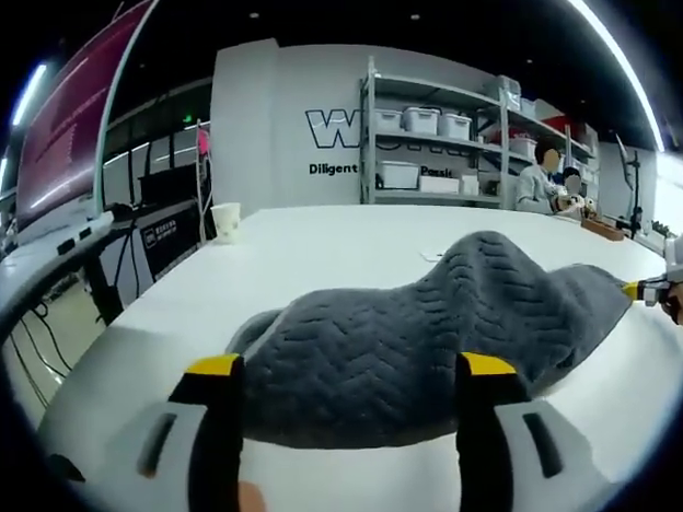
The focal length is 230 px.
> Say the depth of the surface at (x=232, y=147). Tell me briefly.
Somewhere near 2.06 m.
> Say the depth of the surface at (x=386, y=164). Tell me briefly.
Somewhere near 2.10 m.
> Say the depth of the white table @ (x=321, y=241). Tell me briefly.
Somewhere near 0.47 m.
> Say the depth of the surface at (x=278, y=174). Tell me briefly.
Somewhere near 2.38 m.
